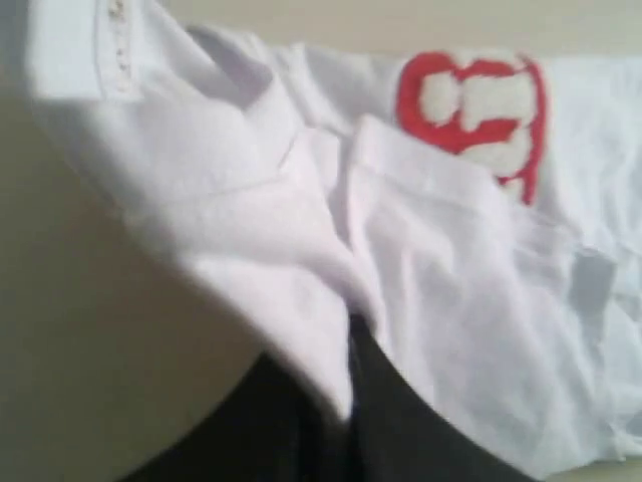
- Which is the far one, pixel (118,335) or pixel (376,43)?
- Pixel (376,43)
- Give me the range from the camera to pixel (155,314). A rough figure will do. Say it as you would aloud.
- One hundred seventy-seven millimetres
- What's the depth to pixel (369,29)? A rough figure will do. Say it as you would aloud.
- Two hundred forty-six millimetres
